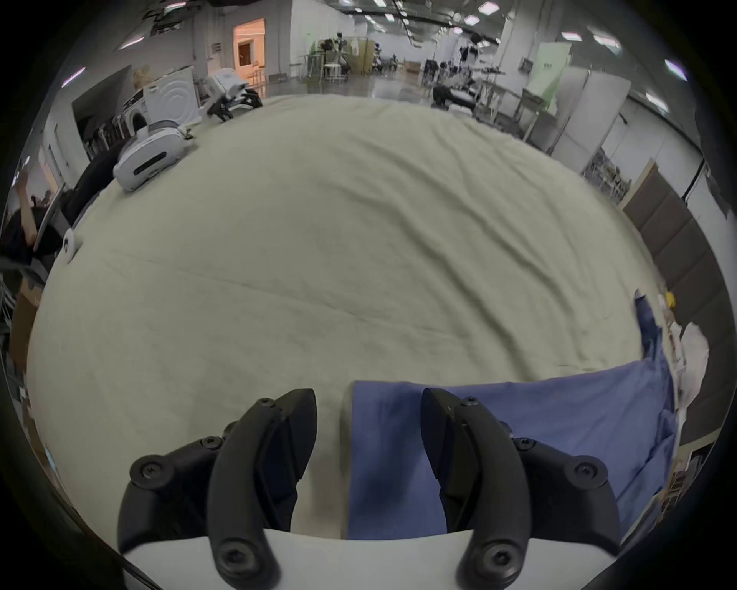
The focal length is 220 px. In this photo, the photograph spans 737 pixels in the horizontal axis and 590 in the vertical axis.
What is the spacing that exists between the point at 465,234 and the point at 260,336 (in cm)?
19.8

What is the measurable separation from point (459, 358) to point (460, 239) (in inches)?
4.46

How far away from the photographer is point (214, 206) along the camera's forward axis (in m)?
0.186

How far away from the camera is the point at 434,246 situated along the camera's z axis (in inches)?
7.12

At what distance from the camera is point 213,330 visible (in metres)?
0.126

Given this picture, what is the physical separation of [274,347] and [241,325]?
29 mm

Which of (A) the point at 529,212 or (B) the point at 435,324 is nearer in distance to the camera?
(B) the point at 435,324

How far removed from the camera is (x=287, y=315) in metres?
0.138

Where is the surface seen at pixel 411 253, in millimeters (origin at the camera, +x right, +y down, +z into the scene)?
(35, -34, 174)

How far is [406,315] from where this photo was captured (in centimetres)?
14.7

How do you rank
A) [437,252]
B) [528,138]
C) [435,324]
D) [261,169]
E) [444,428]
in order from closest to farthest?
1. [444,428]
2. [435,324]
3. [437,252]
4. [261,169]
5. [528,138]

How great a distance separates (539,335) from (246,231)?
274 mm

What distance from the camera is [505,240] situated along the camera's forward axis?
7.89 inches

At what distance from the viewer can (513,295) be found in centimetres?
16.5

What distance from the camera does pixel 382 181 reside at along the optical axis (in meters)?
0.225

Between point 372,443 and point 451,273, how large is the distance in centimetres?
13.6

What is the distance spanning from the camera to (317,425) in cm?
10.8

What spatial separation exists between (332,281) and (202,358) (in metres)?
0.109

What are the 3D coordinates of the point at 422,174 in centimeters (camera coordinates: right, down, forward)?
(6.8, -15.3, 24.5)

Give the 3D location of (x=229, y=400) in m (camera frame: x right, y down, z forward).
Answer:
(-0.086, 0.065, 0.107)

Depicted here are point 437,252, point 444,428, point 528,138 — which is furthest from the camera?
point 528,138

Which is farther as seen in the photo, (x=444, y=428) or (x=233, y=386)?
(x=233, y=386)

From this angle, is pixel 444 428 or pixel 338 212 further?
pixel 338 212
